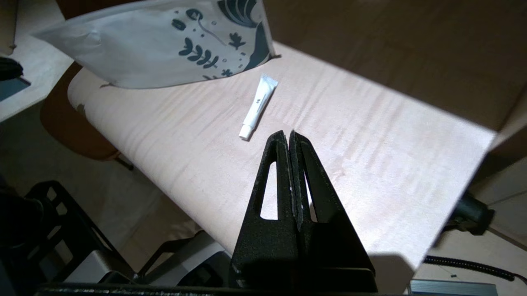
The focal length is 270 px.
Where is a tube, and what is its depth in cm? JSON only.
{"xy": [257, 107], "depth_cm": 26.6}
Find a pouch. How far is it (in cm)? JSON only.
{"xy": [156, 49], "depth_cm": 27.0}
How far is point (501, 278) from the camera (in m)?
0.77
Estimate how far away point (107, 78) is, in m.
0.33
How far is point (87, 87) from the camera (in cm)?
35.9
